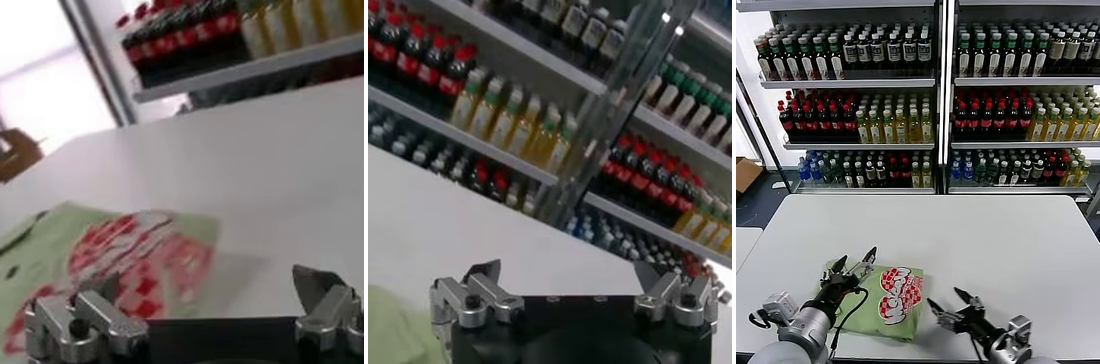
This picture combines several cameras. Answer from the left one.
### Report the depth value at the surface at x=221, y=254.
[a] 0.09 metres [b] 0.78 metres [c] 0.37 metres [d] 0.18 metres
c

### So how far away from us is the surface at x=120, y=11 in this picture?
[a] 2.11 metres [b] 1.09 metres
a

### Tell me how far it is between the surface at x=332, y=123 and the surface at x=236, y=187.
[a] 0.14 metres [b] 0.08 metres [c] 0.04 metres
a

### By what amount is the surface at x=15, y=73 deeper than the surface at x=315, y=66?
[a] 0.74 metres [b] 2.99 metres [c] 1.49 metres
c

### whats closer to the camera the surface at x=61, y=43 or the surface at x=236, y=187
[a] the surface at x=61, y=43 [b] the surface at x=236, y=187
b

